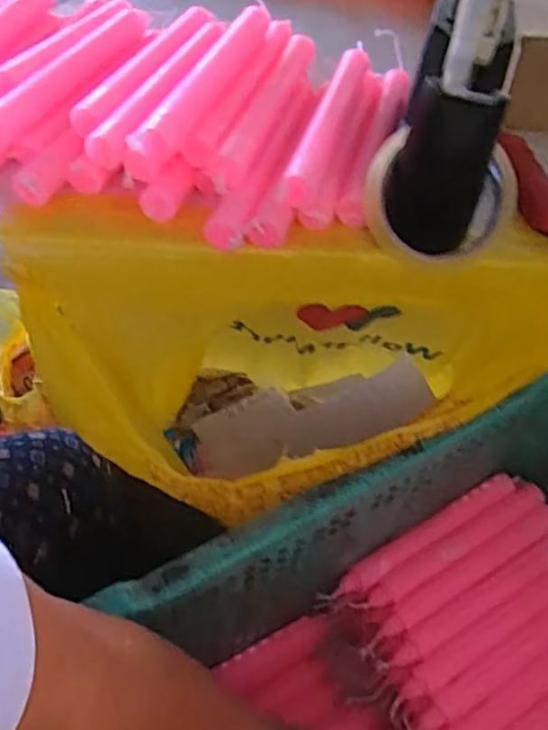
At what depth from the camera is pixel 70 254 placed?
1.305ft

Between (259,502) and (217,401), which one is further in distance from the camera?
(217,401)

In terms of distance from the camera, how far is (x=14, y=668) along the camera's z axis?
0.216m

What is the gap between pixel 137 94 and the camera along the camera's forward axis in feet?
1.421

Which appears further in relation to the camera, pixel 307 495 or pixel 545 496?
pixel 545 496

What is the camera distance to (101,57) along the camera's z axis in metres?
0.491

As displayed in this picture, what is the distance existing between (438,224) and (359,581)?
1.037 feet

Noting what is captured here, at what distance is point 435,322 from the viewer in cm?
46.6

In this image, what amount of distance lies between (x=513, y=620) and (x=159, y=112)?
19.07 inches

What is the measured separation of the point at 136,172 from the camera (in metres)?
0.402

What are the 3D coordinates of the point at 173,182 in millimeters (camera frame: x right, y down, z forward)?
(-65, -118, 416)

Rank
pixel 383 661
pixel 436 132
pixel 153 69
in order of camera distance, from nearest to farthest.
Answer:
1. pixel 436 132
2. pixel 153 69
3. pixel 383 661

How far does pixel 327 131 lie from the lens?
43.7 cm

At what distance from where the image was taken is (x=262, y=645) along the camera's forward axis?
1.939ft

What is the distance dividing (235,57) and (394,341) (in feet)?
0.795

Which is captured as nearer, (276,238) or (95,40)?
(276,238)

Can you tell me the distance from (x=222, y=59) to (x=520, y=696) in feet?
1.738

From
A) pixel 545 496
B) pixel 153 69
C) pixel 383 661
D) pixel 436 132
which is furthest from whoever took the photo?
pixel 545 496

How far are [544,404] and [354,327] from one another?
0.185m

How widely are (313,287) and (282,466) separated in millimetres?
123

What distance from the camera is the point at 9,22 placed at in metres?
0.497

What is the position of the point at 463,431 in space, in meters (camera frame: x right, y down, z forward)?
(0.140, 0.049, 0.475)

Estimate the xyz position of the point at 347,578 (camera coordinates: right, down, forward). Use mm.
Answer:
(64, 184, 560)
